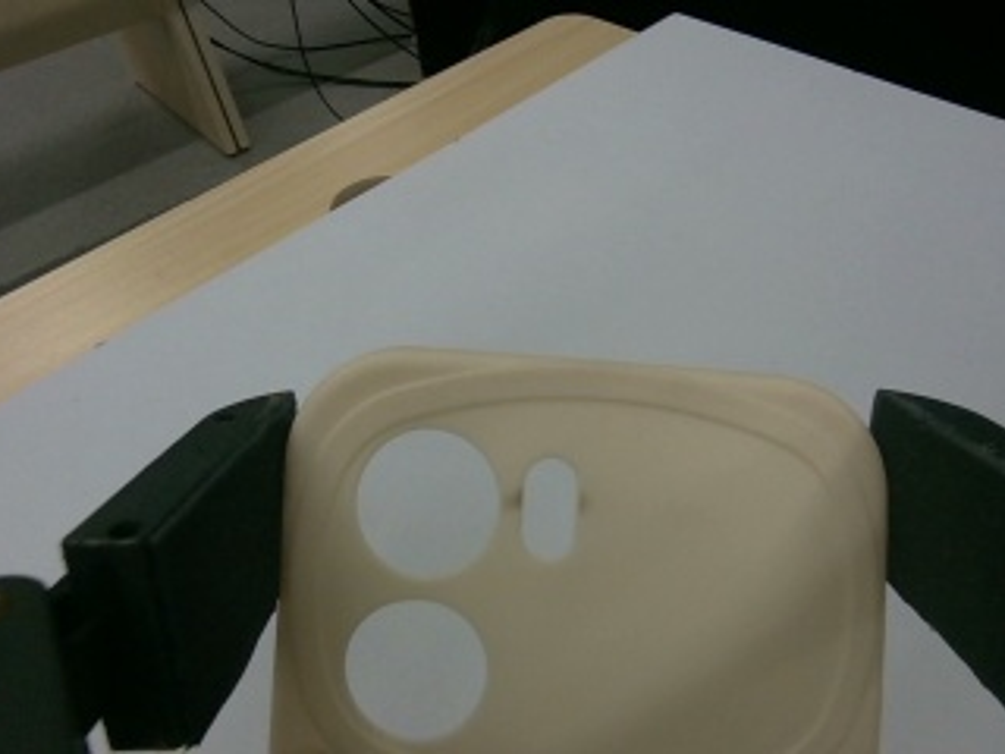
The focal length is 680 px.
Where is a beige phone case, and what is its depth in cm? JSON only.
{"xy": [632, 607], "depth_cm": 8.9}
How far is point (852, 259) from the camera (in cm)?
29.5
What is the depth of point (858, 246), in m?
0.301
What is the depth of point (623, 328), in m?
0.276
